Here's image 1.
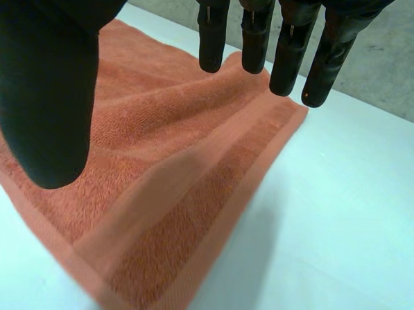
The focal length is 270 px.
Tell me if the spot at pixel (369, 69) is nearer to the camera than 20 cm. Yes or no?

no

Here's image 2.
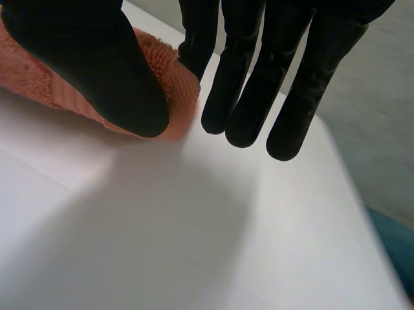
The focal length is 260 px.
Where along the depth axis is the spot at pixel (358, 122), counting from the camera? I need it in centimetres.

60.4

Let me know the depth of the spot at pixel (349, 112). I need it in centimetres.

59.7

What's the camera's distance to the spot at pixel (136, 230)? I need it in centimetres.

16.4

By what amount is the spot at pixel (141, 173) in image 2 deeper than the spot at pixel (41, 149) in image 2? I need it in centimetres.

3.2

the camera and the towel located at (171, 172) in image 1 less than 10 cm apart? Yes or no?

no

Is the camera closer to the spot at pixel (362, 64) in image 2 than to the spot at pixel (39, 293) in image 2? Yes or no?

no

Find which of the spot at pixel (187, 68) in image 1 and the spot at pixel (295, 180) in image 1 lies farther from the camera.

spot at pixel (187, 68) in image 1

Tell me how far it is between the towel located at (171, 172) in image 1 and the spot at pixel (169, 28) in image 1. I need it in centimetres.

50.5

